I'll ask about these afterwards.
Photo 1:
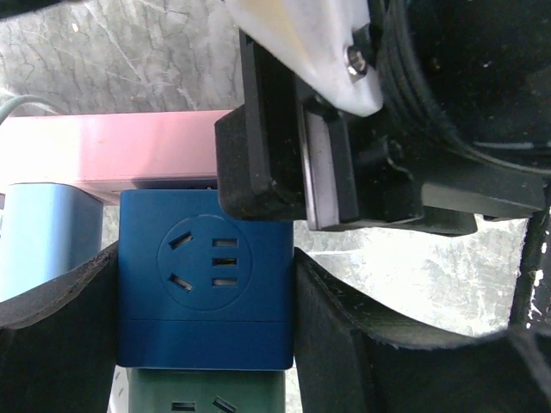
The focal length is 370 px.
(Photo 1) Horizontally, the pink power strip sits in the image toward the left.
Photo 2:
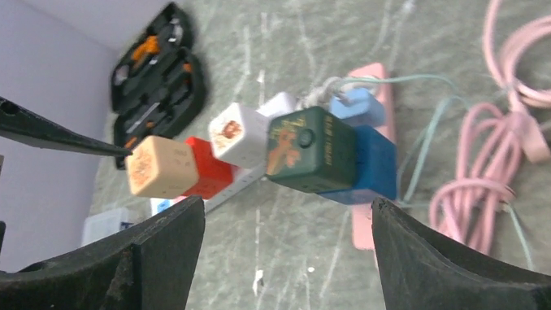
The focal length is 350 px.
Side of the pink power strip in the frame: right.
